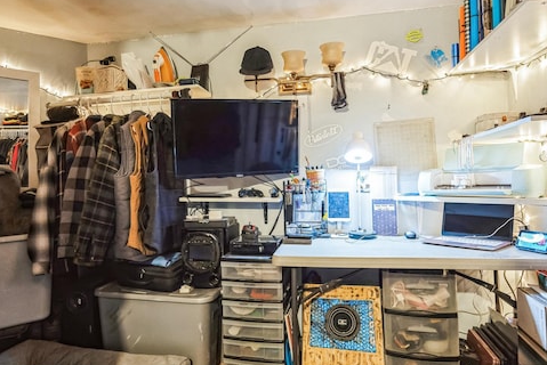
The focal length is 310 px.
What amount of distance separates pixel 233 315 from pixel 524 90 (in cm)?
224

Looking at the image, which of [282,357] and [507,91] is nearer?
[282,357]

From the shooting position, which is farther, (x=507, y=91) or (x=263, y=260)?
(x=507, y=91)

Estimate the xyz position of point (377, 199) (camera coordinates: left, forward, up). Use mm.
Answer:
(-715, 2218, -117)

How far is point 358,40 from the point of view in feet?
7.55

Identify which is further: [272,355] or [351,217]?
[351,217]

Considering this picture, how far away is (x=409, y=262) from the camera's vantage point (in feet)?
4.99

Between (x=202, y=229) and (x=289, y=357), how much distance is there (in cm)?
92

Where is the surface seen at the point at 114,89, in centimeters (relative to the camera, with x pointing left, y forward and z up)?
(119, 227, 69)

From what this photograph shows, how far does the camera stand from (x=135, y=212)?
71.0 inches

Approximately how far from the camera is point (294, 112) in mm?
2182

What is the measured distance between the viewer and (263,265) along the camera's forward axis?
1820 millimetres

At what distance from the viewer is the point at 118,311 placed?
1.91 m

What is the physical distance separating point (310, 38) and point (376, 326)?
201 centimetres

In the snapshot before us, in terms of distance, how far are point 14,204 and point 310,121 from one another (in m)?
2.02

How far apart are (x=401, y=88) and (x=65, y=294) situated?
2.67 meters

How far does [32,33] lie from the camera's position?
233 centimetres

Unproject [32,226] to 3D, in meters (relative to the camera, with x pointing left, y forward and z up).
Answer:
(1.41, 1.74, -0.26)

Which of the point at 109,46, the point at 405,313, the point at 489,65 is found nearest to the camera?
the point at 405,313

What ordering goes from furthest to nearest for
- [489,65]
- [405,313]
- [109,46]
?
[109,46] > [489,65] > [405,313]

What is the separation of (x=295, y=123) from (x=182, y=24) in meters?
1.16

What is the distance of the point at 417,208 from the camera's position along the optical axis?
221 centimetres

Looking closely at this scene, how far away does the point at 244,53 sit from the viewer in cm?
238
